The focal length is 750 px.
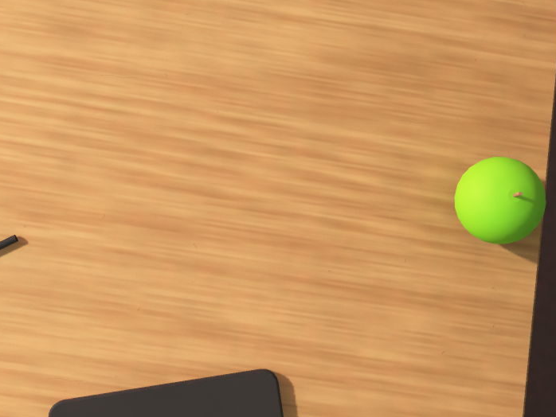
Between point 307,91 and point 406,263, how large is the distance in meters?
0.15

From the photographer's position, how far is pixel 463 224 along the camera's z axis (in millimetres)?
531

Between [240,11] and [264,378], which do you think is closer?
[264,378]

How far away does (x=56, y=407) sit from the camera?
51.7cm

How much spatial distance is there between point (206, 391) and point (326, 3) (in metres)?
0.30

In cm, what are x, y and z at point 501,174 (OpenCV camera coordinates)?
(15.1, -2.3, 51.0)

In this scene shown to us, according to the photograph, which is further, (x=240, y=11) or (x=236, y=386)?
(x=240, y=11)

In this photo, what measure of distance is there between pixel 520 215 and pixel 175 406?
26.9 centimetres

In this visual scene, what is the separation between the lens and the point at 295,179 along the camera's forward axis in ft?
1.82

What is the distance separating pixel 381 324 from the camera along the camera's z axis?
0.55 meters

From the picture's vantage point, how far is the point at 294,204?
0.55 m

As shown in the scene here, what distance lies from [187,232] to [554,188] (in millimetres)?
903

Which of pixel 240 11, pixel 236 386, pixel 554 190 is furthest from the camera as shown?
pixel 554 190

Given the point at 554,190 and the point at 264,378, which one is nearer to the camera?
the point at 264,378

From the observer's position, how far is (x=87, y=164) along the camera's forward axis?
21.45 inches

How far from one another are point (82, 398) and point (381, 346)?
0.21 meters

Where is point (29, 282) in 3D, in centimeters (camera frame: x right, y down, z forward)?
(-17.6, 5.3, 53.3)

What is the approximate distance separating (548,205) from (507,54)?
0.78 metres

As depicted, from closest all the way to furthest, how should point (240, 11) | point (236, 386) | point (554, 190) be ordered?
point (236, 386)
point (240, 11)
point (554, 190)

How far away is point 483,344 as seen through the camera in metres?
0.55

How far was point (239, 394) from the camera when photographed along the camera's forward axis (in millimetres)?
526

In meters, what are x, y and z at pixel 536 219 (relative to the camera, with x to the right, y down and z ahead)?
(0.176, 0.007, 0.514)

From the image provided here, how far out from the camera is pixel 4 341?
0.53 metres
